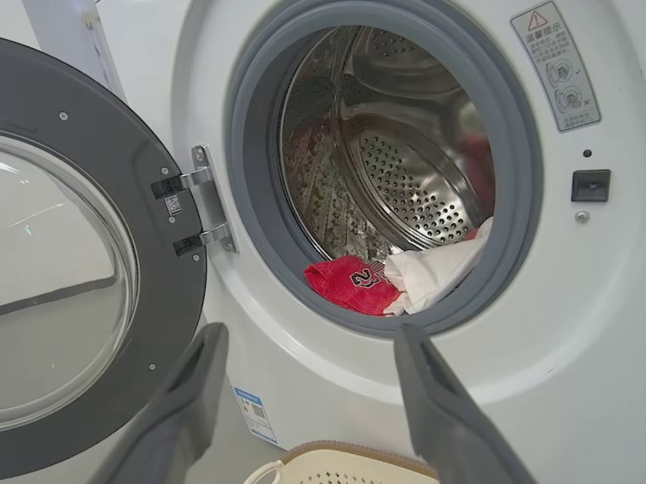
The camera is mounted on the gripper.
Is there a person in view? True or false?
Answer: False
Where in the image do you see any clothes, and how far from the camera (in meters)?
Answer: (401, 280), 0.469 m
